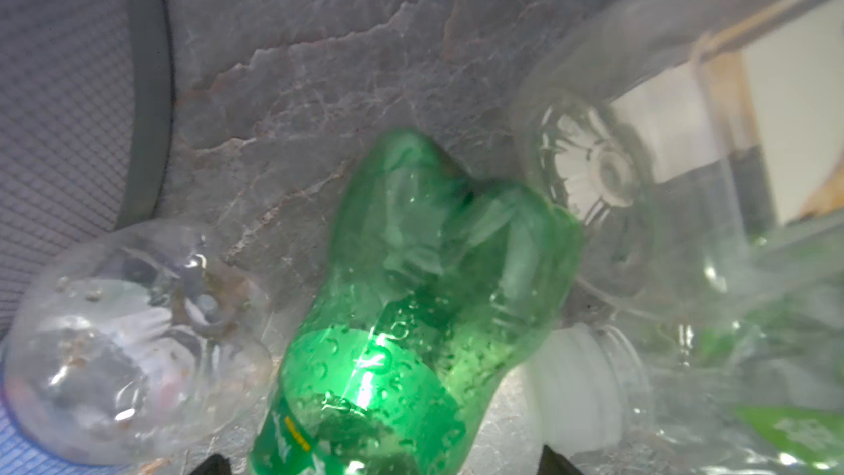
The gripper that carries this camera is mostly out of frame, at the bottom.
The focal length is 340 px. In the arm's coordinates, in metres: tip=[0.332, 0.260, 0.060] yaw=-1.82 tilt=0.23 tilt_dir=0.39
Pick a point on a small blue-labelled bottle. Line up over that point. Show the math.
Small blue-labelled bottle: pixel (104, 343)
Going straight down, the gripper lands at: (380, 473)
Offset right in the picture ≈ -0.070 m
Offset up in the picture ≈ 0.036 m
Picture right, in the arm's axes = (cos(yaw), sin(yaw)) = (cos(-1.82), sin(-1.82)) = (-0.247, -0.969)
Picture up, in the arm's axes = (-sin(yaw), cos(yaw)) = (0.969, -0.247)
Move = offset right · picture right + offset up · picture up = -0.070 · (-0.247, -0.969) + 0.036 · (0.969, -0.247) = (0.052, 0.059) m
Target = tip + move = (0.332, 0.260) + (0.052, 0.059) = (0.384, 0.319) m
Length of the move = √(0.052² + 0.059²) = 0.079 m
Lined up before the move (within 0.02 m)? 0.079 ≥ 0.02, so no
